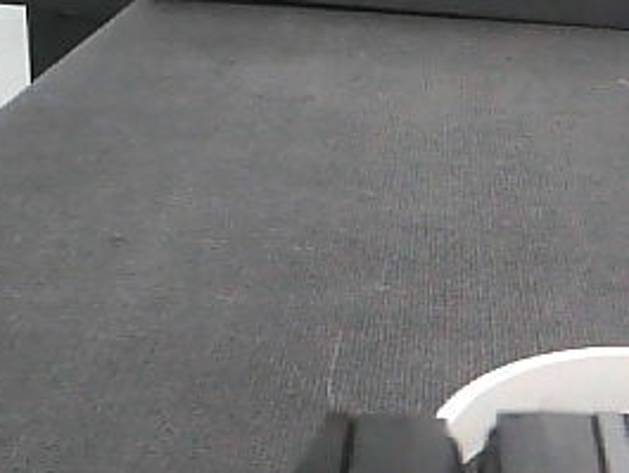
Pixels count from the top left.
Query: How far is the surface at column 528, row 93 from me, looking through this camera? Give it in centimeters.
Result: approx. 80 cm
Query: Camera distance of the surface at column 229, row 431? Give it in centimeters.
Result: approx. 41 cm
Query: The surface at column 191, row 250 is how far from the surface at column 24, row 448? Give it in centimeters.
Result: approx. 16 cm
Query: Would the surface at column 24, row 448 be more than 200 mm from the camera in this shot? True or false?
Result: true
